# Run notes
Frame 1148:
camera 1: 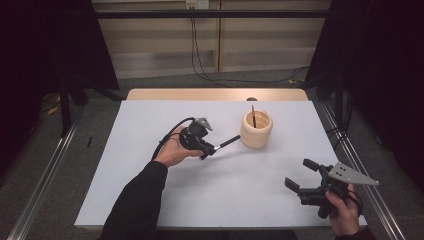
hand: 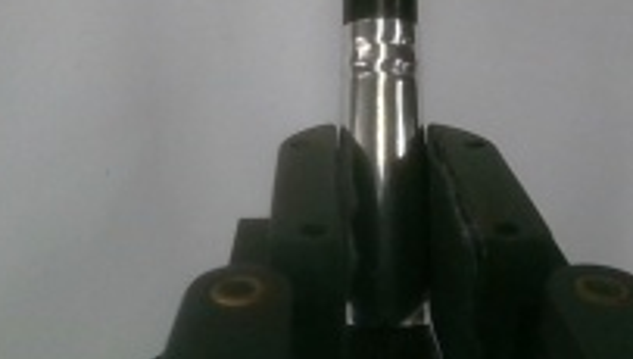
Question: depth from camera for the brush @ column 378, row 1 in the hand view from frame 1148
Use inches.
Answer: 3.4

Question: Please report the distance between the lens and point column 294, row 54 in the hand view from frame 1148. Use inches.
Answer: 6.5

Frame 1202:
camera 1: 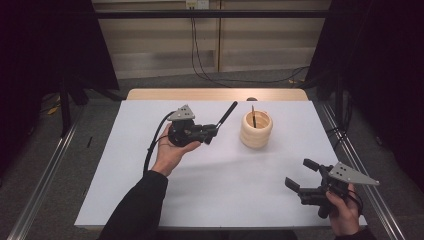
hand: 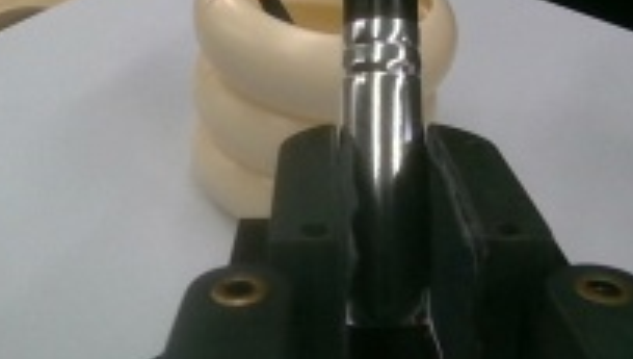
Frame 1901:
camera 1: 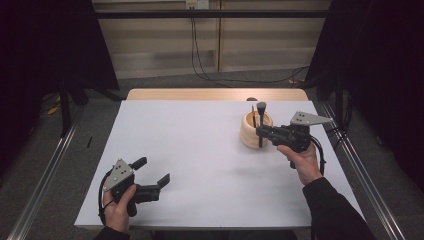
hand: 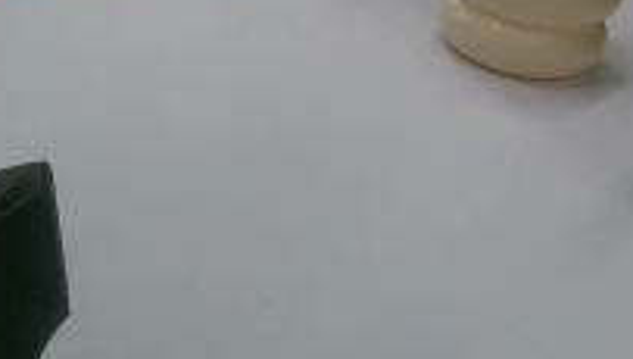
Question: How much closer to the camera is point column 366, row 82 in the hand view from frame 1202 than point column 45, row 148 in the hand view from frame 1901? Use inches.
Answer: 7.9

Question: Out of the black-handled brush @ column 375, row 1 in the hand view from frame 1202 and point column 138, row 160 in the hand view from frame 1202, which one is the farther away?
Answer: point column 138, row 160 in the hand view from frame 1202

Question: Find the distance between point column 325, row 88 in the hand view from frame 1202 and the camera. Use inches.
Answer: 9.2

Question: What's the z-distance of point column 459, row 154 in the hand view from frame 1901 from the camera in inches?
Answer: 12.6

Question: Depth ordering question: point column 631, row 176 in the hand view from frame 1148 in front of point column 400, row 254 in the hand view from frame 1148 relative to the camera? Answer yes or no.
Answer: no

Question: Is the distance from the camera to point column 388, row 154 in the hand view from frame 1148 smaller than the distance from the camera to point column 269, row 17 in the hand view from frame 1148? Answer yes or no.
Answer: yes

